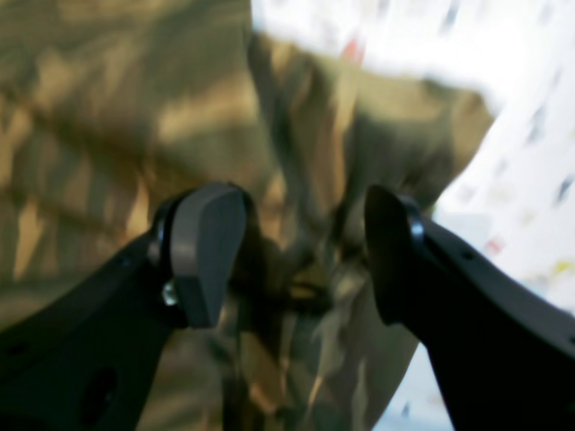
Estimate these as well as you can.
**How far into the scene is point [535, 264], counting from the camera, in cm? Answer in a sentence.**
Point [535, 264] has a depth from the camera of 15.9 centimetres.

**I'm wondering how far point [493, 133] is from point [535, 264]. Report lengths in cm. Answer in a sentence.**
The actual distance between point [535, 264] and point [493, 133] is close to 6.8 centimetres.

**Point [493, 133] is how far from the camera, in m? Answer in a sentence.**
Point [493, 133] sits 0.160 metres from the camera.

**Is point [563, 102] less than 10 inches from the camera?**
Yes.

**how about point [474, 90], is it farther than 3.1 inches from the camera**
Yes.

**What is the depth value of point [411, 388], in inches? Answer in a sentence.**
Point [411, 388] has a depth from the camera of 6.5 inches.

